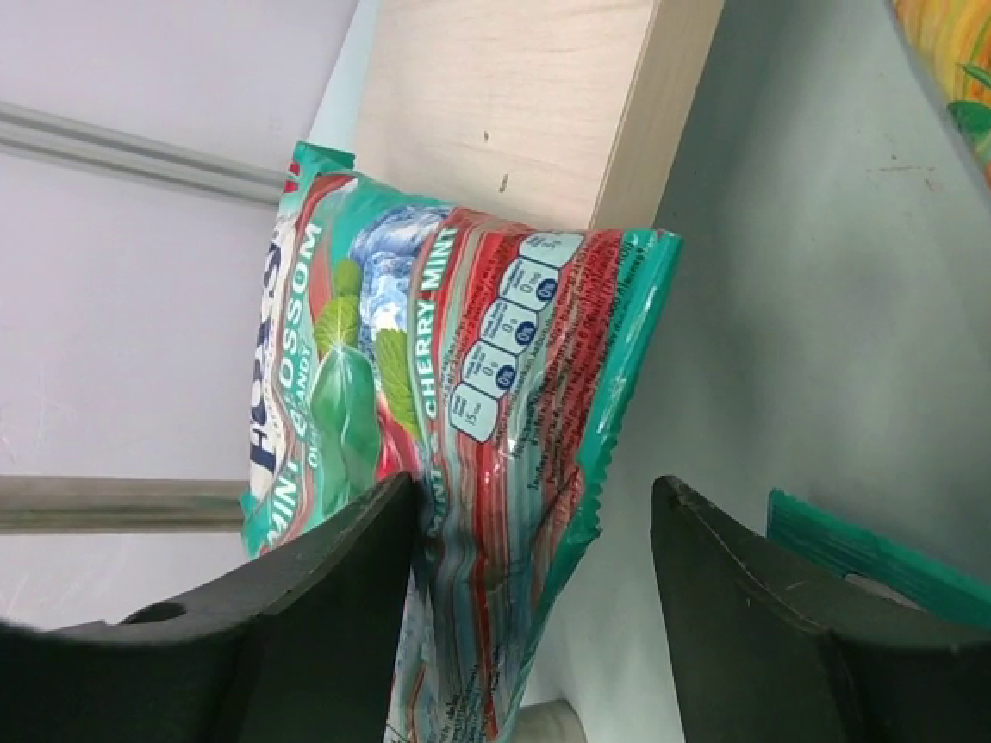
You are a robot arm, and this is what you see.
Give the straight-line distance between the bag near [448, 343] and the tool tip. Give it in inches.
The Euclidean distance from the gripper fingertips to the bag near [448, 343] is 1.5 inches.
